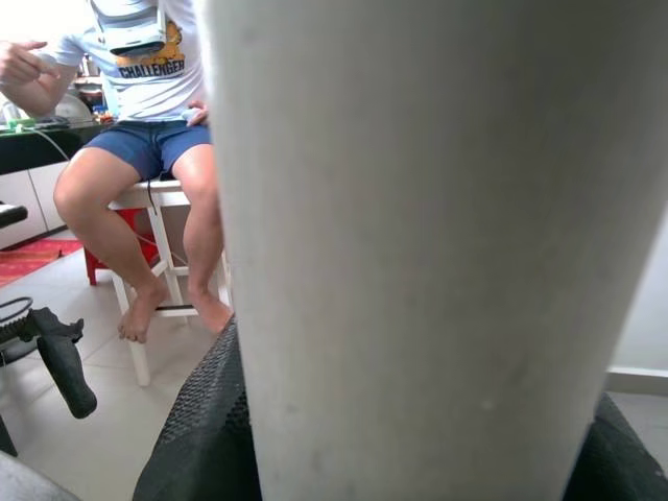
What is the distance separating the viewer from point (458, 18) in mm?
42

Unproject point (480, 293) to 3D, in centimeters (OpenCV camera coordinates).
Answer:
(1.8, 0.6, 5.2)

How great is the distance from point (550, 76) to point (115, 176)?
118.7 centimetres

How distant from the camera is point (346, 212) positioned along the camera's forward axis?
51mm

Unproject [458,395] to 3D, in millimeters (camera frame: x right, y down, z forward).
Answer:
(17, 20, 58)

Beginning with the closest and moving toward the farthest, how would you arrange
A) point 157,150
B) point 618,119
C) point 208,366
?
1. point 618,119
2. point 208,366
3. point 157,150

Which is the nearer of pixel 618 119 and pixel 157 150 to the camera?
pixel 618 119

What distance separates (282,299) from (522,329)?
32 mm

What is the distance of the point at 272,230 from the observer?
5.4 centimetres

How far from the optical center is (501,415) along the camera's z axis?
5.9cm

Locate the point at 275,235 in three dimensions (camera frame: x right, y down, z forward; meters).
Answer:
(-0.008, -0.002, 0.054)

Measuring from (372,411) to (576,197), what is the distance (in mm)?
39

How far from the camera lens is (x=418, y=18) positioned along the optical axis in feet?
0.139

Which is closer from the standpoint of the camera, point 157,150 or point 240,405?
point 240,405

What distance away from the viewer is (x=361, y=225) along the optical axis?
51 millimetres

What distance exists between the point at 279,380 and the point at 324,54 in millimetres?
44

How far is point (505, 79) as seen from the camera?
0.143 feet

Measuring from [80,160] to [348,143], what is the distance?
1.200 metres

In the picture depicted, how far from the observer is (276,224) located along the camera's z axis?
0.054m

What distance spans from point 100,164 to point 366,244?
117.5 cm

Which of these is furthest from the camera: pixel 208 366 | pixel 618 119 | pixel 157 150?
pixel 157 150

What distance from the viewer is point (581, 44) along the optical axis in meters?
0.043

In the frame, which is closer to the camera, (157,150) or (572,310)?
(572,310)
